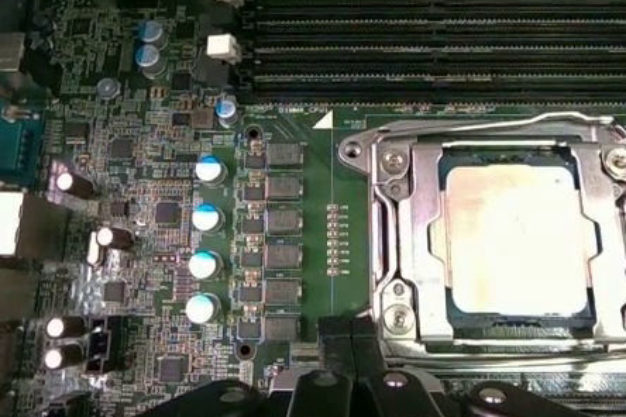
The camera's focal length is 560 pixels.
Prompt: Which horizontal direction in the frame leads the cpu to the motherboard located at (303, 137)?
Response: left

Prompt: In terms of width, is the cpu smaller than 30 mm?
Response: no

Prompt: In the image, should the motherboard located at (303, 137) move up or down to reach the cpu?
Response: down

